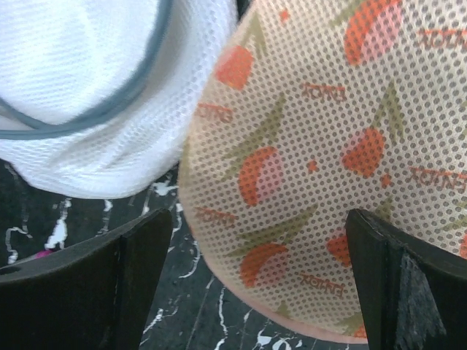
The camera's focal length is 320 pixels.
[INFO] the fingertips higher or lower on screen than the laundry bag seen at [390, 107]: lower
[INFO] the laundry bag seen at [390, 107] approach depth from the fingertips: 2.6 cm
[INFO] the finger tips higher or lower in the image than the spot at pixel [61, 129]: lower
